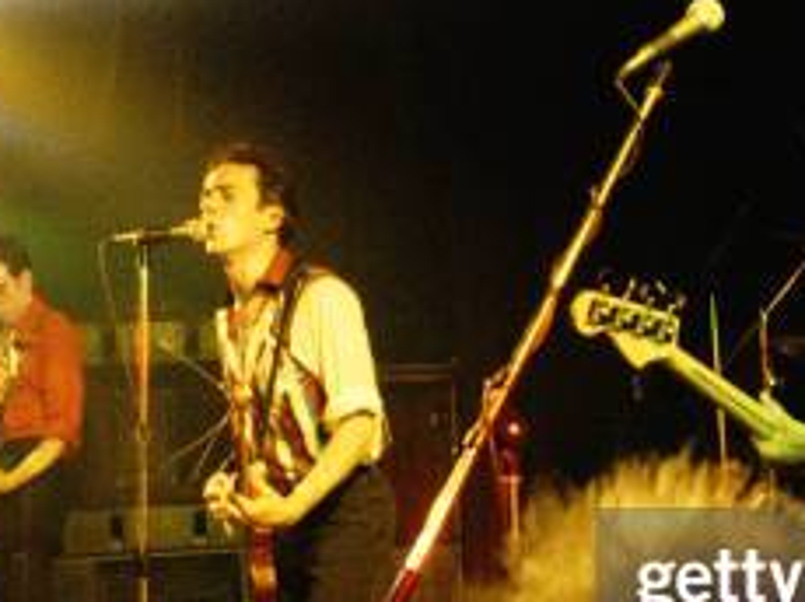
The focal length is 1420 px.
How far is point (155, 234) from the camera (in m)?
4.41
